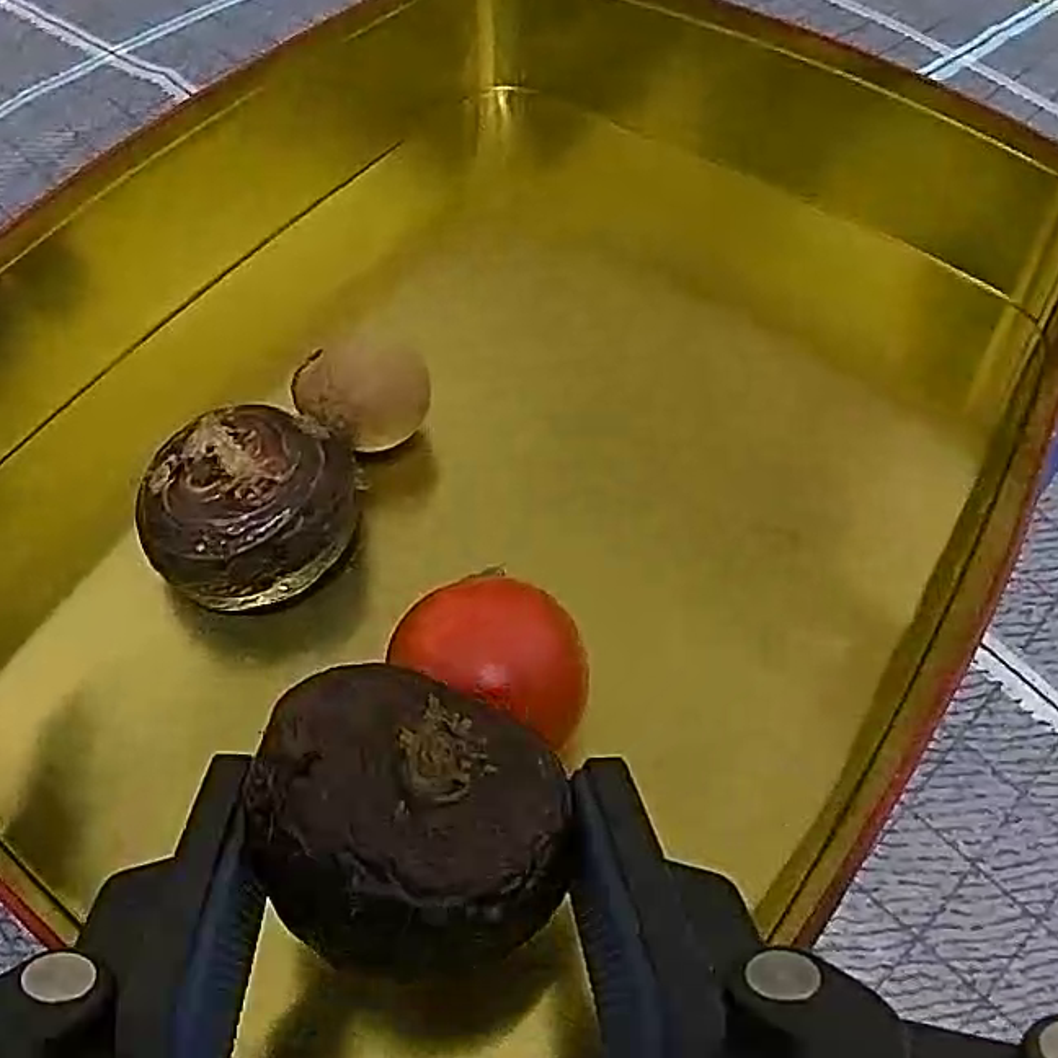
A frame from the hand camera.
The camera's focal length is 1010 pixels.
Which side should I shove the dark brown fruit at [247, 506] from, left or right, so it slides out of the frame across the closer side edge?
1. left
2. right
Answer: 2
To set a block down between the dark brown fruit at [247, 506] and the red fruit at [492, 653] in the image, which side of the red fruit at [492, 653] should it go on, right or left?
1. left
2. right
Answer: 1
